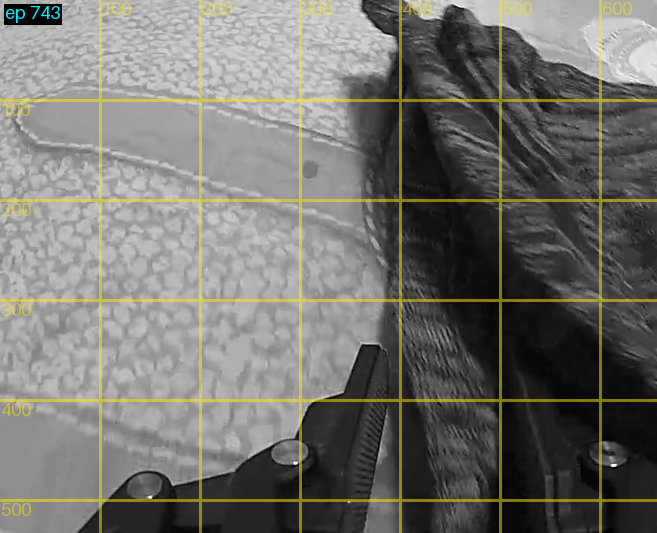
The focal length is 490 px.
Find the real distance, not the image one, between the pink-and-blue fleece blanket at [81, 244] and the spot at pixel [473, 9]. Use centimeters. 27.2 centimeters
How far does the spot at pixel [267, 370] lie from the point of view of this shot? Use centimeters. 11.8 centimeters
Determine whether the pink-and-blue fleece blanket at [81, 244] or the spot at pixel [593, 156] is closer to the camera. the pink-and-blue fleece blanket at [81, 244]
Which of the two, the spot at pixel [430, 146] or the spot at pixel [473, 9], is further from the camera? the spot at pixel [473, 9]
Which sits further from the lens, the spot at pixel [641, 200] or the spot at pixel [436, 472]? the spot at pixel [641, 200]
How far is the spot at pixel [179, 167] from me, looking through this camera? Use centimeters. 15.0 centimeters
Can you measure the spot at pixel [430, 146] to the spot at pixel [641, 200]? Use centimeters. 7.9 centimeters
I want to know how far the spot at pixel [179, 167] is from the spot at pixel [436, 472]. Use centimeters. 11.6 centimeters
